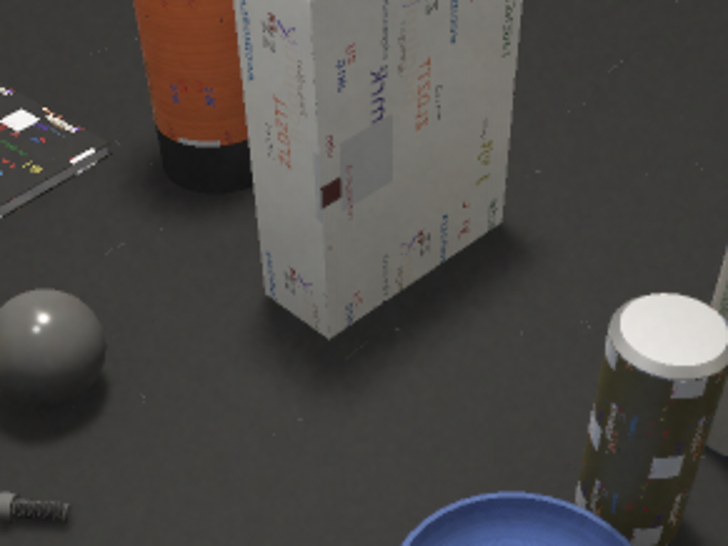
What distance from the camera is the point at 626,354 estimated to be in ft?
1.501

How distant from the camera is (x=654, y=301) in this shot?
0.478 meters

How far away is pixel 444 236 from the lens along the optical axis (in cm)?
69.5

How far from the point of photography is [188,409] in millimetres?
614

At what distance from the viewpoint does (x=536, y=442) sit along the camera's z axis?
592mm

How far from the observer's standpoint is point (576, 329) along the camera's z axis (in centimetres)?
65.9

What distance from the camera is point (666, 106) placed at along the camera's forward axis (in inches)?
33.27

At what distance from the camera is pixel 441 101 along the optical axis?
0.625m
